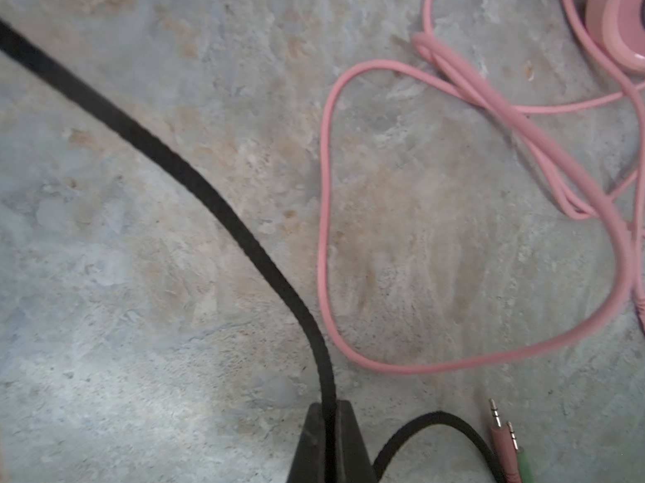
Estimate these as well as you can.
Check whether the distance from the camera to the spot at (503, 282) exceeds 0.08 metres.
Yes
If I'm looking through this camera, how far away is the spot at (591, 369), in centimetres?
16.0 centimetres
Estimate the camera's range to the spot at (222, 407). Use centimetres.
12.3 centimetres
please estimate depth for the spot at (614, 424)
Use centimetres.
15.9 centimetres
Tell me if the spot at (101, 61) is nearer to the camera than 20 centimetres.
Yes
